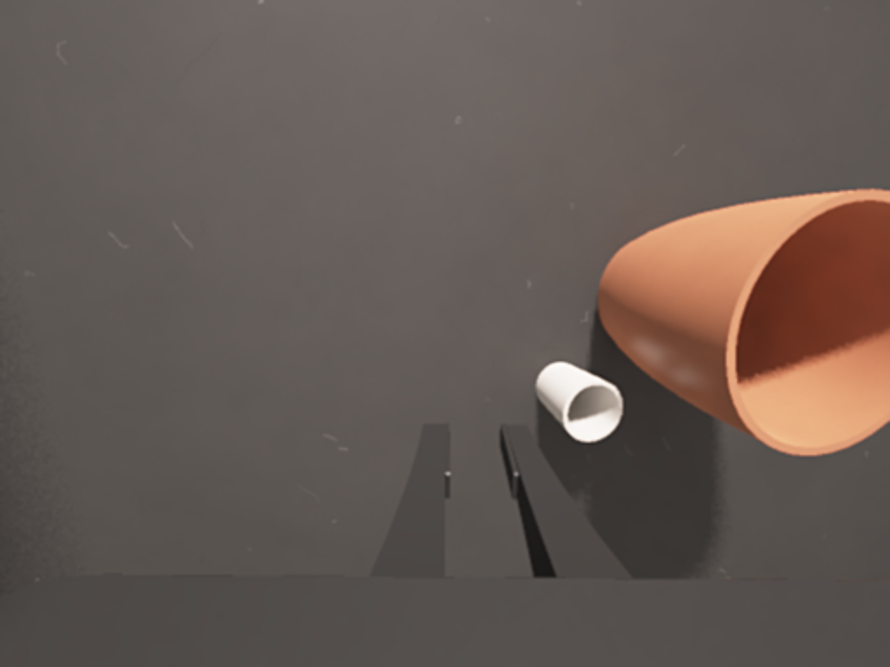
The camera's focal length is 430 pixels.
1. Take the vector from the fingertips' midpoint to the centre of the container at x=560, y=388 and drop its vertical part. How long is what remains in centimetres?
~7.4 cm
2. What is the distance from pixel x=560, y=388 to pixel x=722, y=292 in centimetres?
~8.8 cm
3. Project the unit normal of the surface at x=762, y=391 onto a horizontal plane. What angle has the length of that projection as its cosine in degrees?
~4 deg
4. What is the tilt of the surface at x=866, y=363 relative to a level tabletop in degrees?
~89 deg
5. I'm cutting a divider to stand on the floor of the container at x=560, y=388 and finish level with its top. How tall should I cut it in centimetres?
~3.1 cm
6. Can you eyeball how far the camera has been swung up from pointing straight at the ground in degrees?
~17 deg
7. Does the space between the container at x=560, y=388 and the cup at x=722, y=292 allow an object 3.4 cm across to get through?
No
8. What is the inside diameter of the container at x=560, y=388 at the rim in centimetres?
~2.7 cm
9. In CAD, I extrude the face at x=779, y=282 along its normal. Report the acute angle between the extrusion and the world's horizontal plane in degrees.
~9 deg
